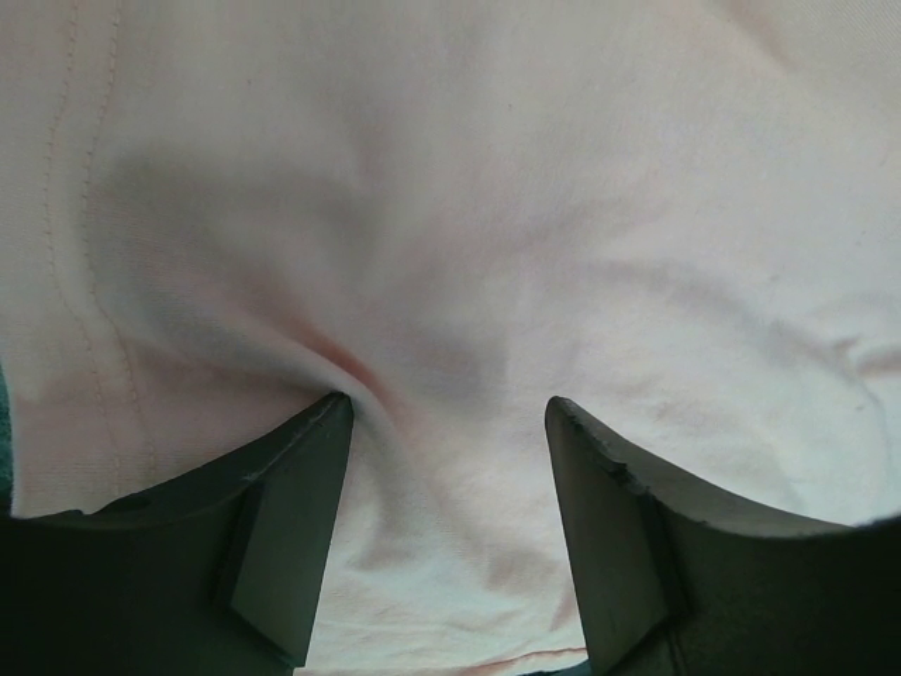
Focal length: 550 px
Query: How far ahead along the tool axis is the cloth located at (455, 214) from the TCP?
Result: approximately 3.9 cm
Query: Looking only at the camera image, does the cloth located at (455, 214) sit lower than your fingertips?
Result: no
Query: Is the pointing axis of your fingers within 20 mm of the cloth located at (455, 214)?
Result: no
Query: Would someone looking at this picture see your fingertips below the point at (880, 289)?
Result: yes
